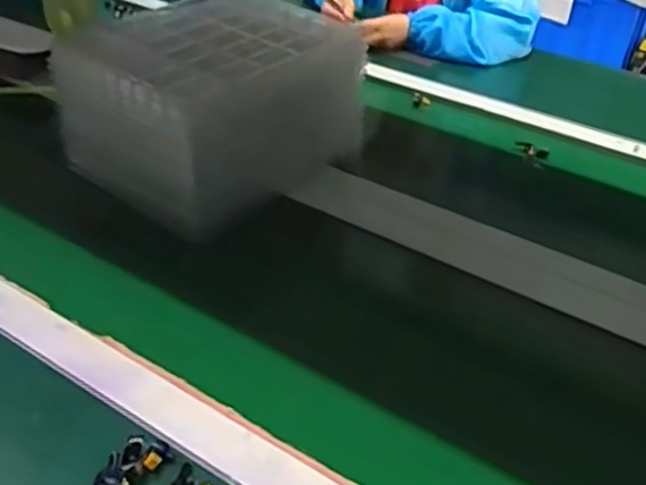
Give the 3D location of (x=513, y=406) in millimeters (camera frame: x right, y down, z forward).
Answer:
(248, 208, 921)

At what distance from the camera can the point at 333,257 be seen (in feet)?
2.919

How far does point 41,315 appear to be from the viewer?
647 mm

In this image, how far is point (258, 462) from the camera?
542 millimetres

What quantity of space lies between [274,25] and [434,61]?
1.534ft

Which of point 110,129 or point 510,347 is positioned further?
point 510,347

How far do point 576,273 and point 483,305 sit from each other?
0.125 metres

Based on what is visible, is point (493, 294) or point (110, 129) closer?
point (110, 129)

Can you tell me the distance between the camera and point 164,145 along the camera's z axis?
2.369 ft

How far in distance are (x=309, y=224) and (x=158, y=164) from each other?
0.702ft

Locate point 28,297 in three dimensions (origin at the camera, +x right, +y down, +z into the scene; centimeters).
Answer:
(-26.9, 4.7, 65.7)

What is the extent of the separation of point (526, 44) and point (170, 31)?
0.705 metres

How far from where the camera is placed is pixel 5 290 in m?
0.660

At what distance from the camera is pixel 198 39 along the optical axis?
80.7 centimetres

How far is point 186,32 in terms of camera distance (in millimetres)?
812

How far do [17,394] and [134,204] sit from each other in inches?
9.91

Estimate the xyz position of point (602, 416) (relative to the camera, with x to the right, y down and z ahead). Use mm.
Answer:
(352, 215, 893)

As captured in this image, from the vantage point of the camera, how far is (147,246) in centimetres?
78.9

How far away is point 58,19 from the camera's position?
890 millimetres

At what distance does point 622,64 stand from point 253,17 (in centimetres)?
208.2
